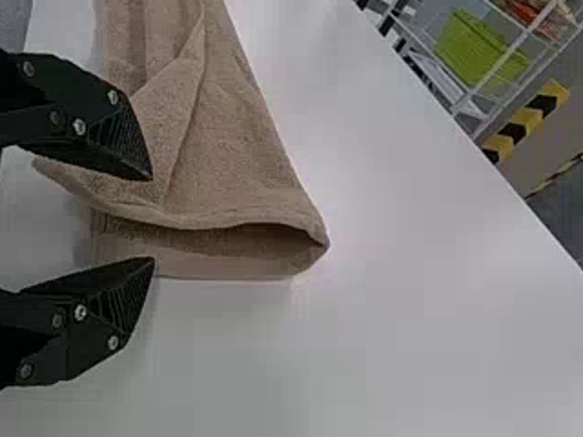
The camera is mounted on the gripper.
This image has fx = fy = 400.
Input: Of the point at (376, 270) and the point at (381, 337), which sits deeper in the scene?
Output: point at (376, 270)
Input: How far is the point at (388, 173) from me, looking through this camera? I need it in cm.
Output: 42.2
Input: Quick one: depth of the point at (458, 314)? I need it in cm.
Output: 31.6
Input: For the point at (257, 308) and the point at (445, 192), which is farther from the camera?
Output: point at (445, 192)
Input: The point at (571, 68) — depth? I need it in cm.
Output: 192.9
Input: How far off is the point at (257, 308) from the point at (381, 337)? I need it in cm.
Output: 8.9
